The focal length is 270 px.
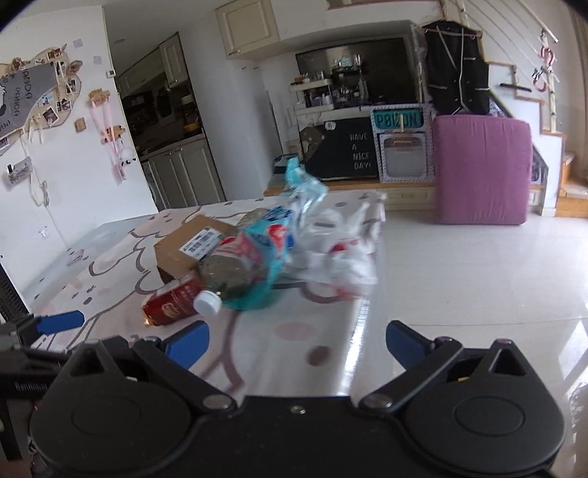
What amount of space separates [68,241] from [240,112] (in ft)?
5.449

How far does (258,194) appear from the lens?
7.888ft

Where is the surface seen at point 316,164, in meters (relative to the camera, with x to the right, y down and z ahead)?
(0.133, -0.750, 2.186)

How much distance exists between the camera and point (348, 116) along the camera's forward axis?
1851mm

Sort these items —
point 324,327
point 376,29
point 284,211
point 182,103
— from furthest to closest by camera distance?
1. point 182,103
2. point 376,29
3. point 284,211
4. point 324,327

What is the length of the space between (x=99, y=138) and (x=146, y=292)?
1100 millimetres

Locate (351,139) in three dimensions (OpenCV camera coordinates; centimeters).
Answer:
(39.8, -89.4, 195.0)

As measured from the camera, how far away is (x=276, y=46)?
5.492 ft

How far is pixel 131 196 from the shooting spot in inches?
48.24

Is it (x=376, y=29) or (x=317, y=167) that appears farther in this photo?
(x=317, y=167)

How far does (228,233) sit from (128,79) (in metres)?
3.128

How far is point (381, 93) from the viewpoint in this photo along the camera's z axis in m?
1.934

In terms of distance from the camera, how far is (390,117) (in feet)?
5.521

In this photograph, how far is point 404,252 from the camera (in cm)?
163.0

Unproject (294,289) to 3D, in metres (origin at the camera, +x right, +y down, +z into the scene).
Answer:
(-0.008, 0.046, 0.364)

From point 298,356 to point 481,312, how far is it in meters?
1.217

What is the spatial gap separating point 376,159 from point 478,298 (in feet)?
4.227

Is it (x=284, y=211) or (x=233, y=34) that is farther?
(x=233, y=34)

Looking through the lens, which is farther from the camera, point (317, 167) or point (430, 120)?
point (317, 167)

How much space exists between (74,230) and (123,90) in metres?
2.423

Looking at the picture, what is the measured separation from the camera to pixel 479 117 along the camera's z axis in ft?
4.306

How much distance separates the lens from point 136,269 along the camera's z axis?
53.9 centimetres

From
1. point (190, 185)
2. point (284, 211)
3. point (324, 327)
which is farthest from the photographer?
point (190, 185)
